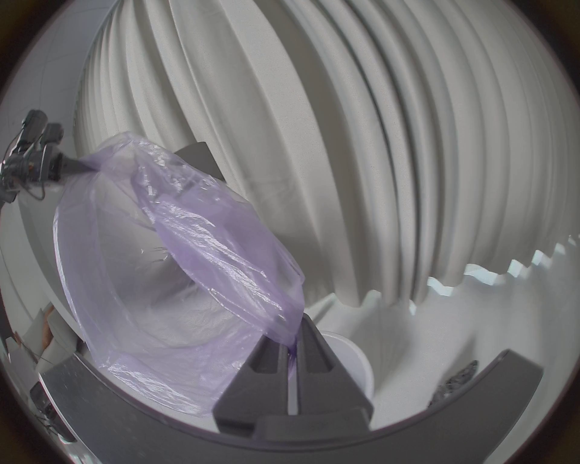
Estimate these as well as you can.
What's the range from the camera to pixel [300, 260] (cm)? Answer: 53 centimeters.
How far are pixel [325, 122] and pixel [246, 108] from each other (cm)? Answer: 21 centimeters.
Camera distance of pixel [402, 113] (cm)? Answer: 20 centimeters.
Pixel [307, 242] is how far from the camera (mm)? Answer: 510 millimeters.
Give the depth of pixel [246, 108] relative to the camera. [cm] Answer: 33 centimeters.
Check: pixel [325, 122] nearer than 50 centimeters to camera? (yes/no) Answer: Yes.
